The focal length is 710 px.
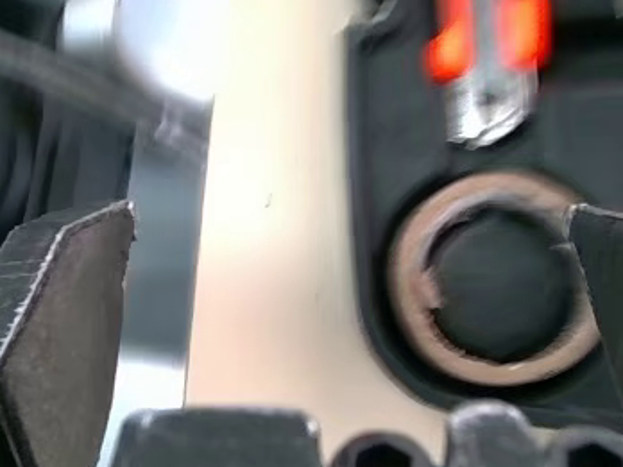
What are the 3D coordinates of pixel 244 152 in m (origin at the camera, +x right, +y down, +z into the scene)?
(-0.021, -0.026, 0.224)

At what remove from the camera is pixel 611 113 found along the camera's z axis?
167 mm

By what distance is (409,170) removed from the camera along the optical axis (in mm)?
187

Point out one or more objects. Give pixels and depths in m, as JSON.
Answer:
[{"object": "tape roll", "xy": [498, 283], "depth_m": 0.175}]

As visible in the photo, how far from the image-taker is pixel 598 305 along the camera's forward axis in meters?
0.10

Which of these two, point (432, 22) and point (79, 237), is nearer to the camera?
point (79, 237)

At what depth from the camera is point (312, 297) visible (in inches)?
8.05

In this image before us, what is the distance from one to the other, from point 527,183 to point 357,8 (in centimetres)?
9.3

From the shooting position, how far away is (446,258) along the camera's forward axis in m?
0.18

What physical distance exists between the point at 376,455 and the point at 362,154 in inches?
5.43

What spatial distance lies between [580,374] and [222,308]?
101mm

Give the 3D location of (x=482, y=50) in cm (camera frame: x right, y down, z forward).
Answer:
(4.4, -4.7, 18.0)

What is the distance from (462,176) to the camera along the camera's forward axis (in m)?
0.18

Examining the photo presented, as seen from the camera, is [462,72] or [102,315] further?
[462,72]

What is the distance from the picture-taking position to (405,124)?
0.19m

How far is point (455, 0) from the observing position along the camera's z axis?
18.9 cm

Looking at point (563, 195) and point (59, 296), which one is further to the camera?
point (563, 195)
